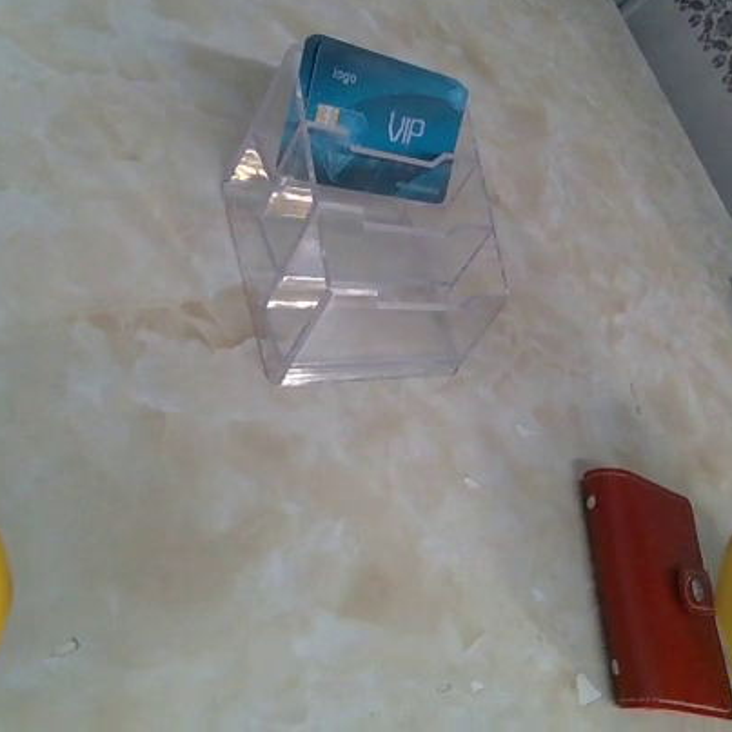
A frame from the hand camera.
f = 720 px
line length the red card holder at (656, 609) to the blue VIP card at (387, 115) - 10 inches
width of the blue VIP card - 2 inches
